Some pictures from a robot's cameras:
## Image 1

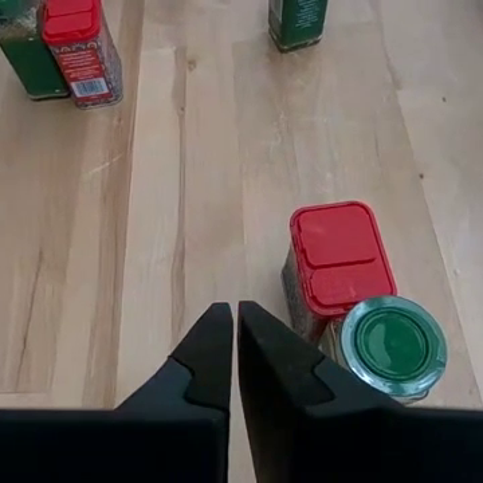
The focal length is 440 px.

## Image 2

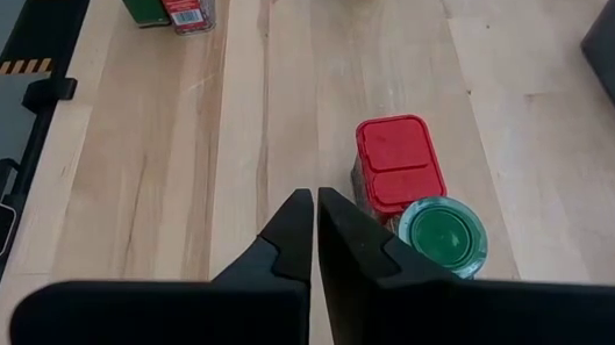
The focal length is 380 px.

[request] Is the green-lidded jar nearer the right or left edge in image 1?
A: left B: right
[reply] B
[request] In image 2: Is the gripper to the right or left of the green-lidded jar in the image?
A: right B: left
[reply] B
